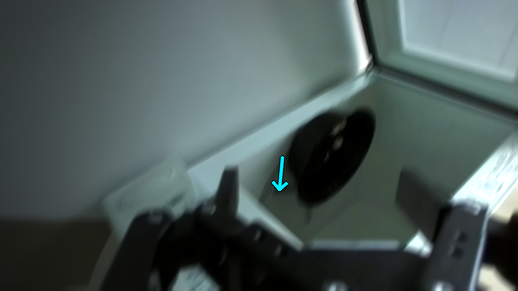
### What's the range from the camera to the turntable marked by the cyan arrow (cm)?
52.1 cm

